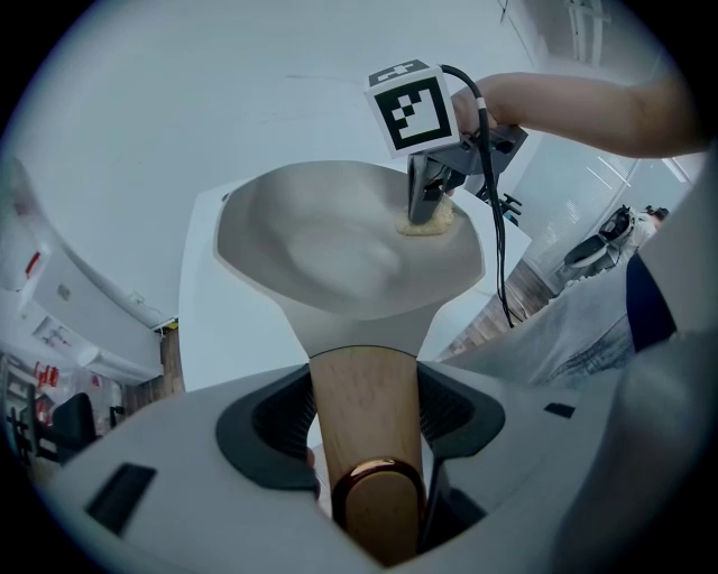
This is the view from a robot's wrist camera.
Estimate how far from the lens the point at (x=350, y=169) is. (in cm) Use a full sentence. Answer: The point at (x=350, y=169) lies at roughly 27.4 centimeters from the camera.
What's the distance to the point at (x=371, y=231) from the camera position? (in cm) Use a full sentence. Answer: From the lens, the point at (x=371, y=231) is about 28.4 centimeters away.
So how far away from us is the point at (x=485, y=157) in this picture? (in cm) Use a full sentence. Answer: In camera coordinates, the point at (x=485, y=157) has a depth of 11.5 centimeters.
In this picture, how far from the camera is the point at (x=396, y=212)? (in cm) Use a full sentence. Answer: In camera coordinates, the point at (x=396, y=212) has a depth of 28.1 centimeters.
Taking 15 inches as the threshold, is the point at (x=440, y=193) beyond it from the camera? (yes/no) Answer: no
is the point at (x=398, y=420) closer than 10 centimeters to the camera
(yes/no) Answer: yes
